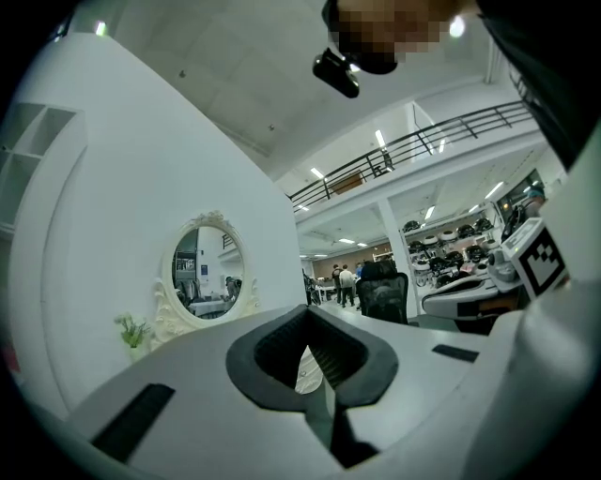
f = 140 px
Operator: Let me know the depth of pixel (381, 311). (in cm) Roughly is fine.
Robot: 112 centimeters
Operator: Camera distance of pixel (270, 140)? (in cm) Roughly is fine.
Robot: 405 centimeters
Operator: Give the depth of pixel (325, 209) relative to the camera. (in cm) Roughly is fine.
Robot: 329 centimeters
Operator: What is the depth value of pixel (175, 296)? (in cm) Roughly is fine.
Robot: 54 centimeters
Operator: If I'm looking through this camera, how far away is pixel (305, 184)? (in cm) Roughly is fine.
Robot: 566 centimeters
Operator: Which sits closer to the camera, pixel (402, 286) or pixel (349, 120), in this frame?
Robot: pixel (402, 286)
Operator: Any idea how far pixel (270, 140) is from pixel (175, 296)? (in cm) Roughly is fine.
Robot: 503 centimeters
